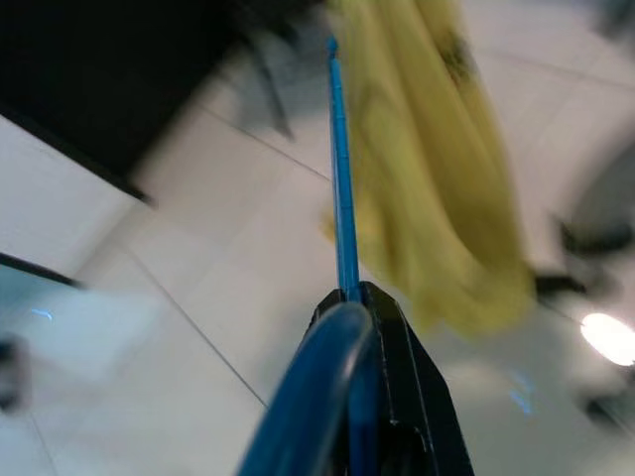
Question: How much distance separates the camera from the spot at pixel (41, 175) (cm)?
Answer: Approximately 98.1 cm.

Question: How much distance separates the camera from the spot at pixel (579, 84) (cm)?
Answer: Approximately 95.1 cm.

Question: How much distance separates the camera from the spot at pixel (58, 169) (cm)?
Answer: Approximately 100.0 cm.

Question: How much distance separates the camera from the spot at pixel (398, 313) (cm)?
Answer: Approximately 8.9 cm.

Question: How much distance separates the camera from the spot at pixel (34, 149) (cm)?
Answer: Approximately 94.8 cm.

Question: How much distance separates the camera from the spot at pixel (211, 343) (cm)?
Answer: Approximately 100.3 cm.

